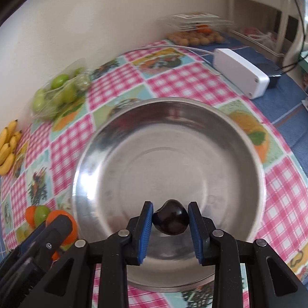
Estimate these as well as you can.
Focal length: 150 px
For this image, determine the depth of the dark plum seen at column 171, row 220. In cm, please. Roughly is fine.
10 cm.
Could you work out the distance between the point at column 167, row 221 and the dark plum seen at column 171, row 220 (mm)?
3 mm.
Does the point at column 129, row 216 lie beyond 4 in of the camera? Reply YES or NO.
YES.
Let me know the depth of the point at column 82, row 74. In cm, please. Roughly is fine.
27 cm.
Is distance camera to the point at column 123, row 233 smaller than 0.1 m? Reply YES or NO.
YES.
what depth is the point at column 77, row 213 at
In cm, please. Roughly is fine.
16 cm.
